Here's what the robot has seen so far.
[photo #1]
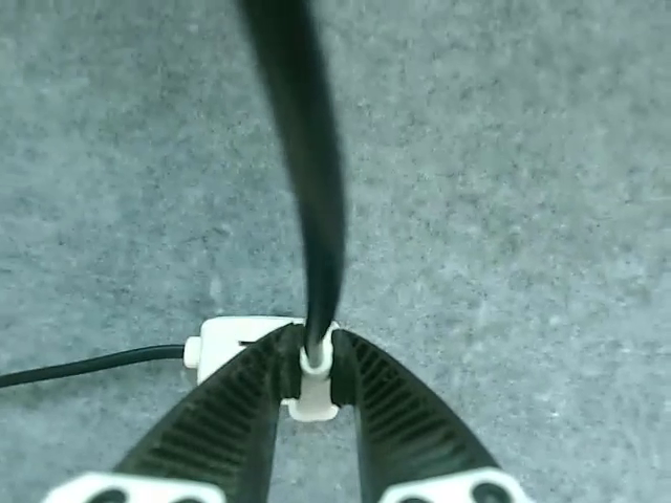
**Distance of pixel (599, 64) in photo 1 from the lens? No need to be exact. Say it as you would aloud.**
eighteen centimetres

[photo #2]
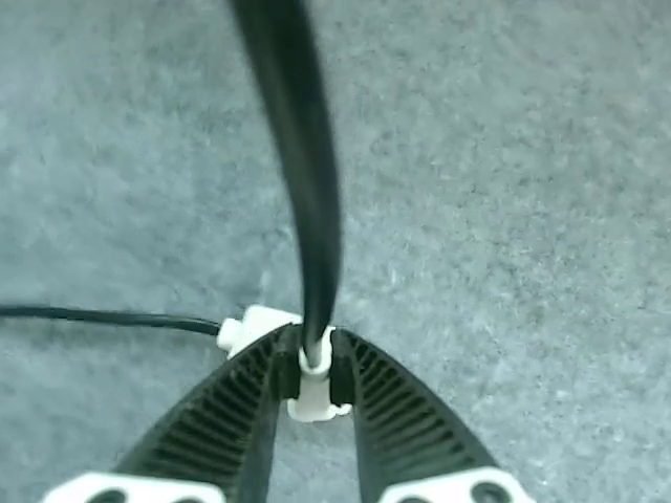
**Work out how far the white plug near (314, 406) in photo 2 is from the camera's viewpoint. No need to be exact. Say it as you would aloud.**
twelve centimetres

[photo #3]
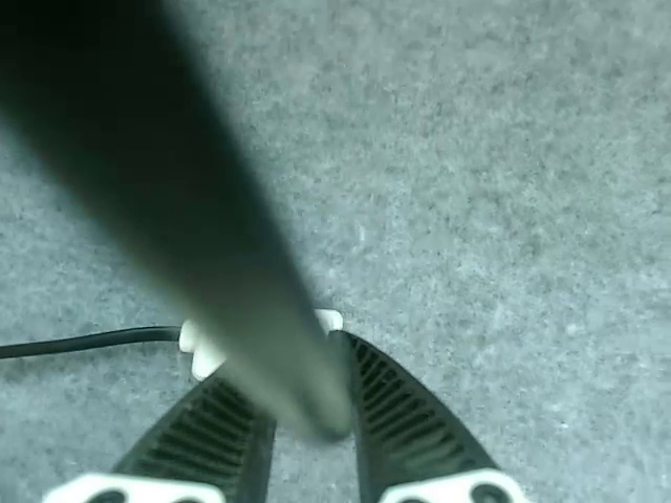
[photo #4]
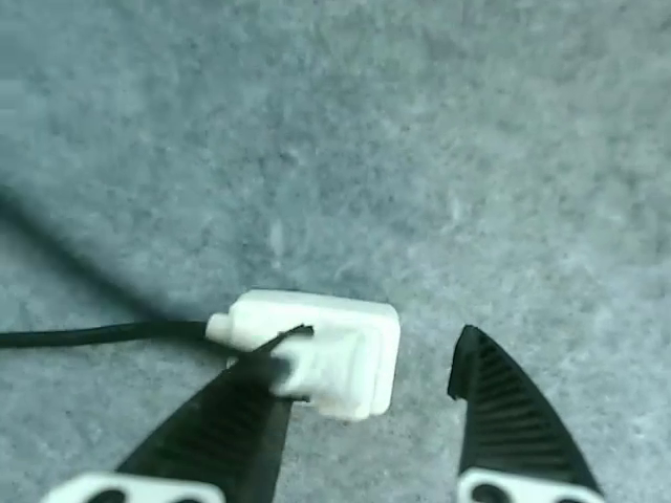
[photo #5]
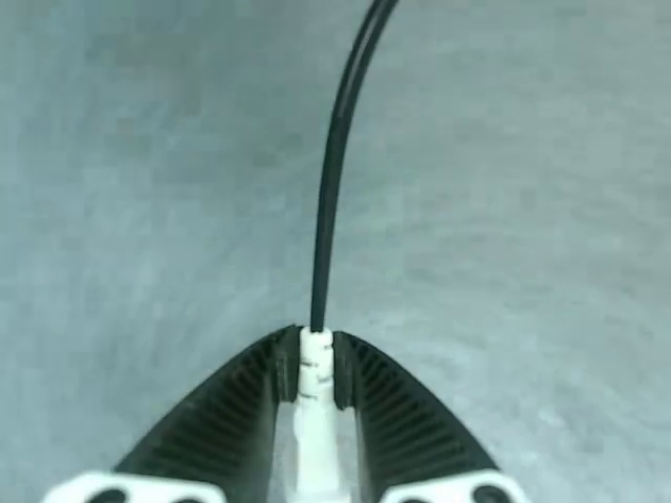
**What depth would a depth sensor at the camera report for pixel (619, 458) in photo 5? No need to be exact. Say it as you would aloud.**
seventeen centimetres

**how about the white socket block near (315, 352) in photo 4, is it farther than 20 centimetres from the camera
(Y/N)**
N

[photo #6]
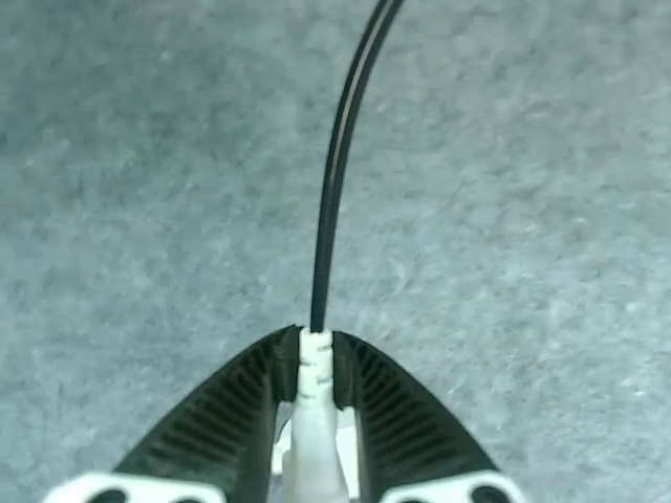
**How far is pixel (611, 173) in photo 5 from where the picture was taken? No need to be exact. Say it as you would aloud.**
seventeen centimetres

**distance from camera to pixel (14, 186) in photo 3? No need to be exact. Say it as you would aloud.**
eighteen centimetres

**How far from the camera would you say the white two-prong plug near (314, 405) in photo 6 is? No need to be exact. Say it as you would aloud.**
eleven centimetres

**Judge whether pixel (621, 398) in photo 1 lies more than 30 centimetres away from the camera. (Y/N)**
N

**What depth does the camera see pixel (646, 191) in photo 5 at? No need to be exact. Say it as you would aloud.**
seventeen centimetres

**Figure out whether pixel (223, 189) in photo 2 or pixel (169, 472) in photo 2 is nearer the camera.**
pixel (169, 472) in photo 2

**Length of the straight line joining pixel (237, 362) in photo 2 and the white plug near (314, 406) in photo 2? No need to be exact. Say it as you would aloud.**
three centimetres

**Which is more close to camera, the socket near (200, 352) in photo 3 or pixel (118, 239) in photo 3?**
the socket near (200, 352) in photo 3

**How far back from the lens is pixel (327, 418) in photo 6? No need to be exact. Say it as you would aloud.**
eleven centimetres

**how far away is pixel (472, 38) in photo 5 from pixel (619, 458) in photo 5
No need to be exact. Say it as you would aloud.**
sixteen centimetres

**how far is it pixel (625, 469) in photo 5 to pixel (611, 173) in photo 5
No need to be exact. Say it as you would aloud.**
eleven centimetres

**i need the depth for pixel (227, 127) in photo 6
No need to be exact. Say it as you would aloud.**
seventeen centimetres

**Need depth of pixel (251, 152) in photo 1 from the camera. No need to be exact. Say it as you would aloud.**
nineteen centimetres

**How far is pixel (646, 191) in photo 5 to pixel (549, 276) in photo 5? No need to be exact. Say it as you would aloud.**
five centimetres

